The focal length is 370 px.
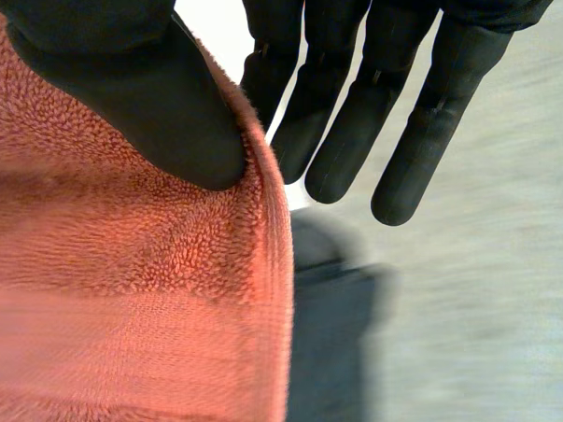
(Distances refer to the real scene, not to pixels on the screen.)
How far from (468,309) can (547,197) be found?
0.212m

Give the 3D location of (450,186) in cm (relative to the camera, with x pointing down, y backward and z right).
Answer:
(-3.8, -56.1, 25.9)

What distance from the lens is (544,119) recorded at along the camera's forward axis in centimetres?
49.0

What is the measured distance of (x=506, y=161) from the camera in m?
0.521

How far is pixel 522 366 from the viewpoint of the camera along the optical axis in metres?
0.587

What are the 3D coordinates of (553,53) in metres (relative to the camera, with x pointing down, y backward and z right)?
(-0.202, -0.468, 0.348)

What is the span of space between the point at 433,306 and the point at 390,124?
0.314 metres

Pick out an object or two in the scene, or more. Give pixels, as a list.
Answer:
- towel [126,301]
- dark garment [331,348]

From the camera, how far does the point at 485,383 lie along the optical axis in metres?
0.618

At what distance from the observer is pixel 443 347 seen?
24.90 inches

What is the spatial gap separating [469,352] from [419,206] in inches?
10.50

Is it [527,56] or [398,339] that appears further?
[398,339]

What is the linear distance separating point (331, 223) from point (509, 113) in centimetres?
31.5

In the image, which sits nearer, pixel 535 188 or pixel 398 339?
pixel 535 188

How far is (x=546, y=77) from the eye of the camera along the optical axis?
0.477 metres

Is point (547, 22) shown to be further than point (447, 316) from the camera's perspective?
No

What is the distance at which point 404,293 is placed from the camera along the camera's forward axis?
637 millimetres

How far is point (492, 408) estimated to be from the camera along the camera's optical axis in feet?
2.051
